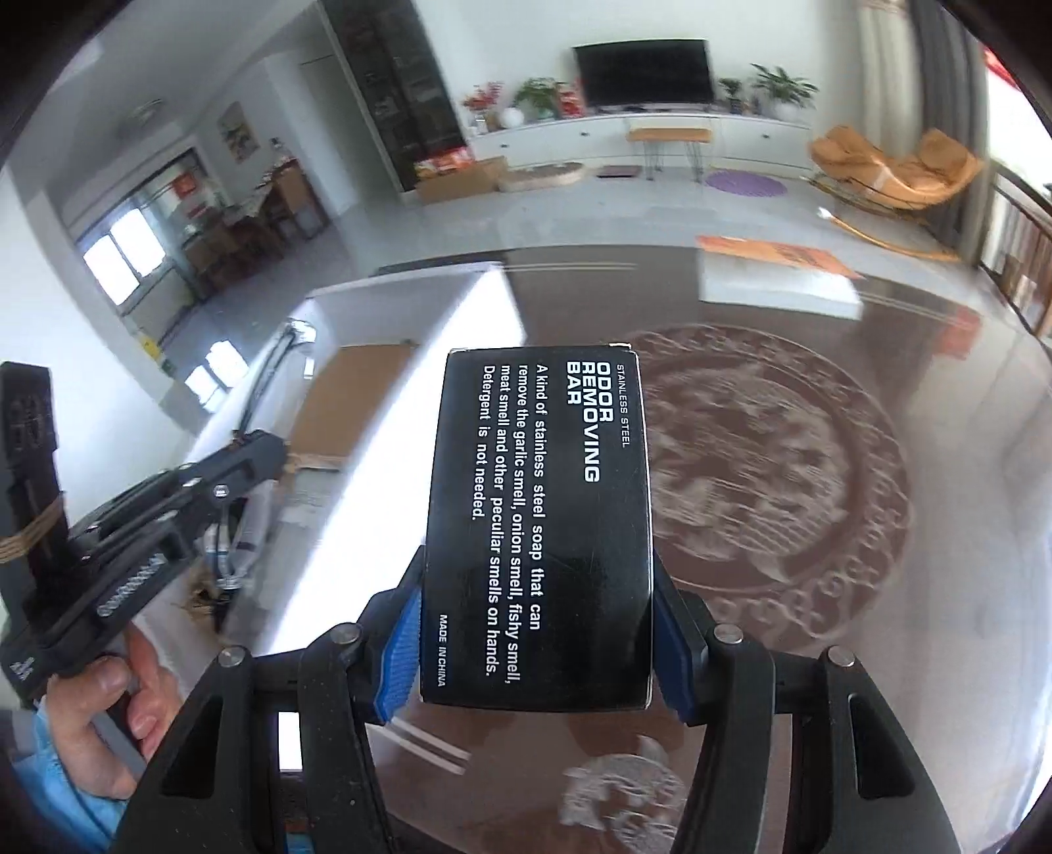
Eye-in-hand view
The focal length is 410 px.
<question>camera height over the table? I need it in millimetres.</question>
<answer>Around 277 millimetres.</answer>
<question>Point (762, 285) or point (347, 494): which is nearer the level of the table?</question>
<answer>Point (762, 285).</answer>
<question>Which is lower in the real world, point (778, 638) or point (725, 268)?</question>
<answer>Point (778, 638).</answer>
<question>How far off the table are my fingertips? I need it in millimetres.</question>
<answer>Around 154 millimetres.</answer>
